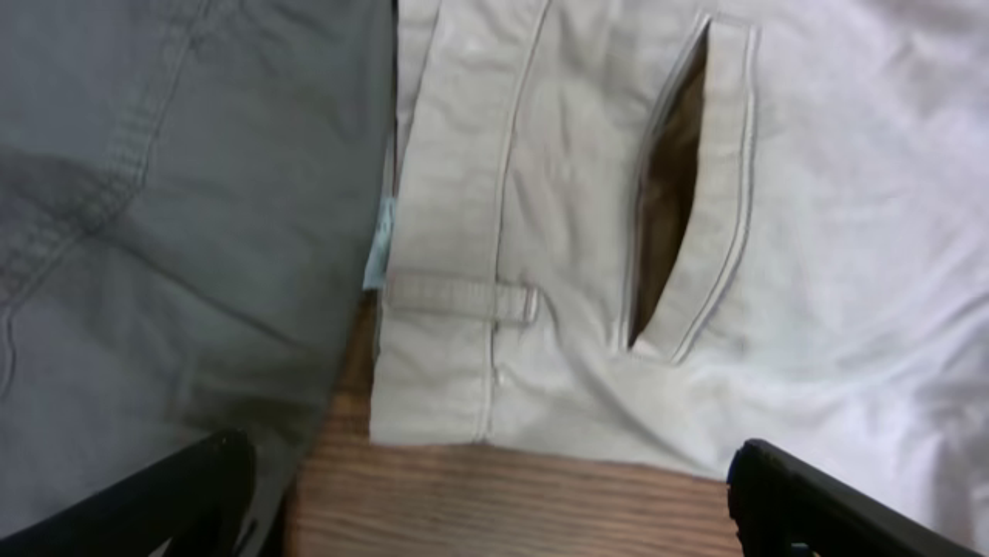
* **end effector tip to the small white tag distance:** 11 centimeters.
